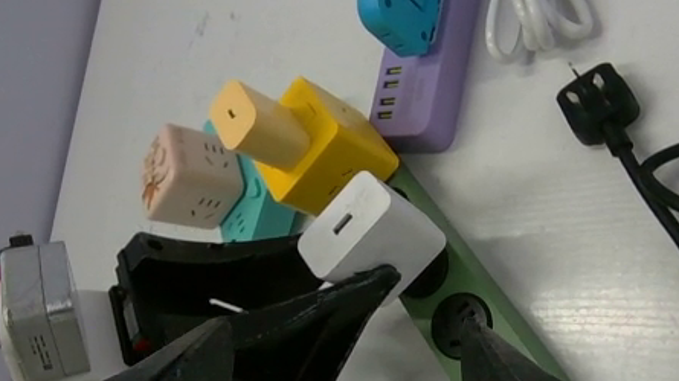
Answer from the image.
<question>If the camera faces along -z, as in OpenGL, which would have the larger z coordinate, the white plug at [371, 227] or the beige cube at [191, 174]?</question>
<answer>The white plug.</answer>
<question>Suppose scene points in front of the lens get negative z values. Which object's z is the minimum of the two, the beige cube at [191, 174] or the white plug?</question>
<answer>The beige cube.</answer>
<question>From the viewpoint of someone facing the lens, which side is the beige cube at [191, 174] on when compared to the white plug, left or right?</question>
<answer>Right.</answer>
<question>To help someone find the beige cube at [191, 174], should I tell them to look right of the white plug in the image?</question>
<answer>No.</answer>
